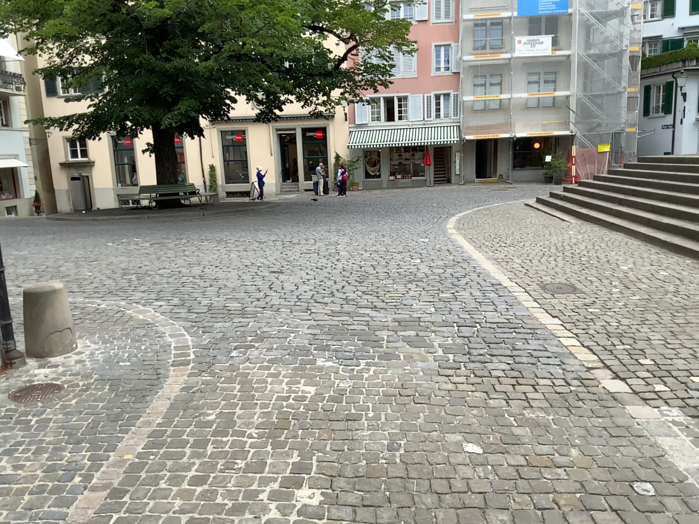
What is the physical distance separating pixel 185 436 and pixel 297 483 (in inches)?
28.3

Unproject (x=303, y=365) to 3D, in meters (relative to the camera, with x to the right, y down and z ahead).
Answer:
(-0.27, 0.69, 3.85)

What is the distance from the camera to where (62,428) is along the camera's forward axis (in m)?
2.93

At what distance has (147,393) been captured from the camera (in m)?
3.39

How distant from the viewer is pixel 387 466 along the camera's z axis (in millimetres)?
2615

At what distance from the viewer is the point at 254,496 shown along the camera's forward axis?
2377mm

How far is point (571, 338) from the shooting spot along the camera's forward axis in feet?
14.4

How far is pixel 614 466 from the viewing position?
8.53 feet

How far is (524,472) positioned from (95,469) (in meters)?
1.89

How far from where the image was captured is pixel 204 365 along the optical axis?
150 inches

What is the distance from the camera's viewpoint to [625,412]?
3146mm

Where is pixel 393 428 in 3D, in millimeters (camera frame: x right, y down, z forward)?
(255, 855, 2982)

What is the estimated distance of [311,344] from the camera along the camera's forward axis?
4.29 metres

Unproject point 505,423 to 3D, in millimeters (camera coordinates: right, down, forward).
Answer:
(848, 844, 3045)

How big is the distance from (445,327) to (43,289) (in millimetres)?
2981

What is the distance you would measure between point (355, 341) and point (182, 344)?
1267mm

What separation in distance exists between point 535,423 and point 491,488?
2.38 feet
